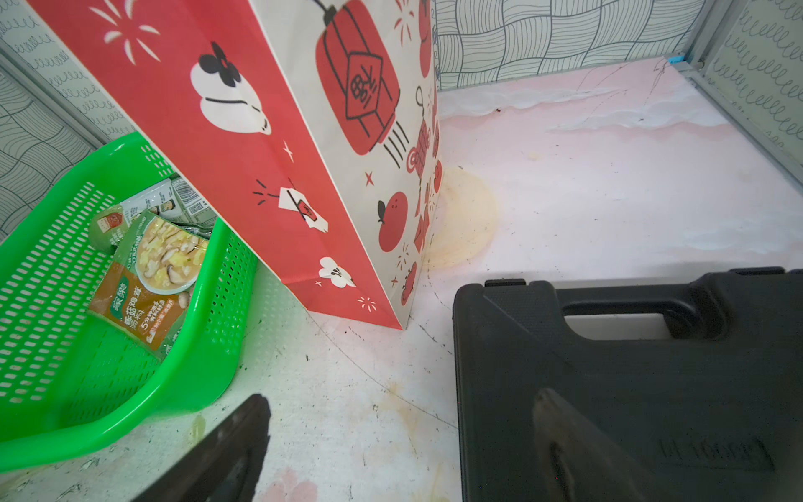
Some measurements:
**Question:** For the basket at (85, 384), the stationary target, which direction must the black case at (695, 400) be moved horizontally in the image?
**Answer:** left

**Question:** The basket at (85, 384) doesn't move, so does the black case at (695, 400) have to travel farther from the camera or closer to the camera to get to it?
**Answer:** farther

